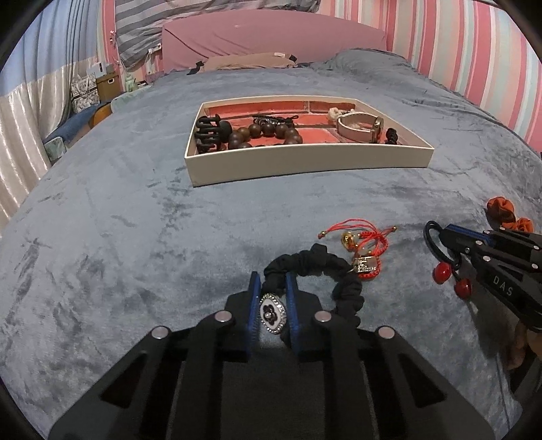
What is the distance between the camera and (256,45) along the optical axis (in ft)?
4.024

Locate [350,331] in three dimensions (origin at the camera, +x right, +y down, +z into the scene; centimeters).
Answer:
(2.9, 4.1, 6.6)

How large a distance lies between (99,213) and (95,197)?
0.042 m

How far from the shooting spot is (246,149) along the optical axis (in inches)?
7.19

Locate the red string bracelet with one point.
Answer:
(366, 244)

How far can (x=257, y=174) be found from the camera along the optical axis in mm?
205

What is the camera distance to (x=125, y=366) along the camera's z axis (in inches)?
1.73

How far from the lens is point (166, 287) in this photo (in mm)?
124

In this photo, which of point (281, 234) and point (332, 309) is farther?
point (281, 234)

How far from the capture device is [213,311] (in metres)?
0.115

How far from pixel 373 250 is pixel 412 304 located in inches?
1.97

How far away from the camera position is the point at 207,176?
19.5cm

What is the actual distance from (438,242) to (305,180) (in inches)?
5.83

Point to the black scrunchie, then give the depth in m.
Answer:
[346, 291], 0.114 m

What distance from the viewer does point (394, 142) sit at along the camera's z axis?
0.275 metres

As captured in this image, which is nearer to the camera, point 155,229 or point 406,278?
point 406,278

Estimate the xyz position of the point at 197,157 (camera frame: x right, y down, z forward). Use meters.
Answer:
(-0.068, -0.059, 0.178)

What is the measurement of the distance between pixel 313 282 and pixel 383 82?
1140 millimetres

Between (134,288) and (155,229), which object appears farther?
(155,229)
